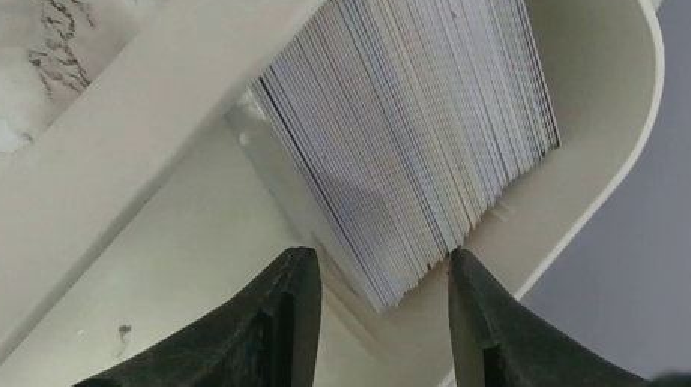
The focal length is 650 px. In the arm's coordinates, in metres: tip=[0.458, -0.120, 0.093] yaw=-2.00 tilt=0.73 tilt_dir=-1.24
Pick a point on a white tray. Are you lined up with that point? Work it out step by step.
White tray: pixel (53, 237)
Spot straight below the gripper: (337, 224)
Error right in the picture ≈ -0.063 m
Error up in the picture ≈ 0.018 m
Picture right, in the arm's axes = (cos(yaw), sin(yaw)) = (cos(-2.00), sin(-2.00)) = (-0.416, -0.909)
Picture up, in the arm's axes = (-sin(yaw), cos(yaw)) = (0.909, -0.416)
Move = error right × picture right + error up × picture up = -0.063 × (-0.416, -0.909) + 0.018 × (0.909, -0.416) = (0.043, 0.050) m
Target = tip + move = (0.458, -0.120) + (0.043, 0.050) = (0.501, -0.070) m
Distance to move = √(0.043² + 0.050²) = 0.066 m
Lined up (within 0.02 m)? 0.066 ≥ 0.02, so no
